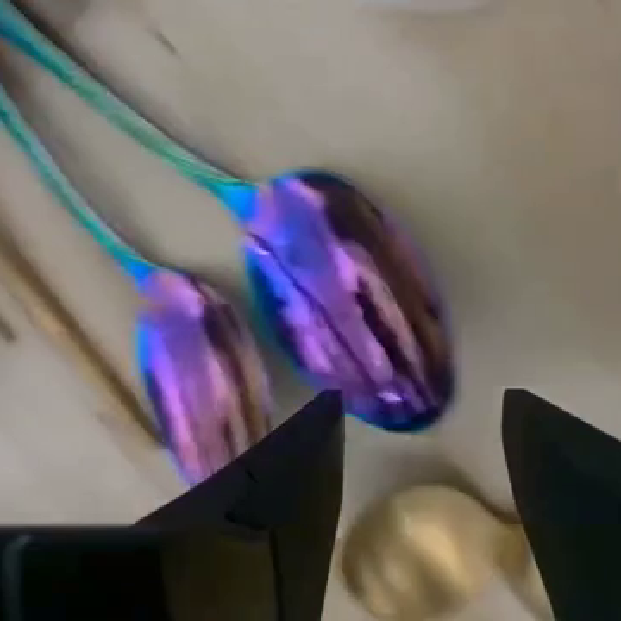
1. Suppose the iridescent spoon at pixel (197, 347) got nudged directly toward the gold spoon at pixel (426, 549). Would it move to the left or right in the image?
right
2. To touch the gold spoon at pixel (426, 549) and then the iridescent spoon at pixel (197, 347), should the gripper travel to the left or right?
left
